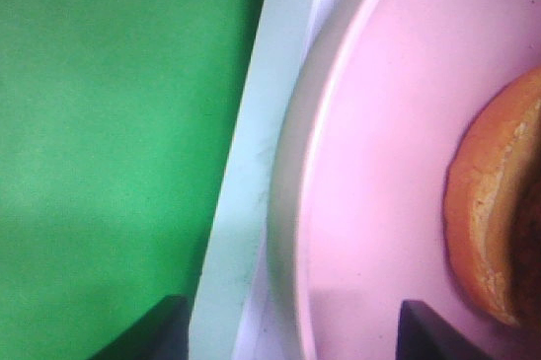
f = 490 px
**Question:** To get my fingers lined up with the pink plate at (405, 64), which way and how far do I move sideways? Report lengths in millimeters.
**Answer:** 35mm to the right.

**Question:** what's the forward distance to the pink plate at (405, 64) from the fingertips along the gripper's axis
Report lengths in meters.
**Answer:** 0.061m.

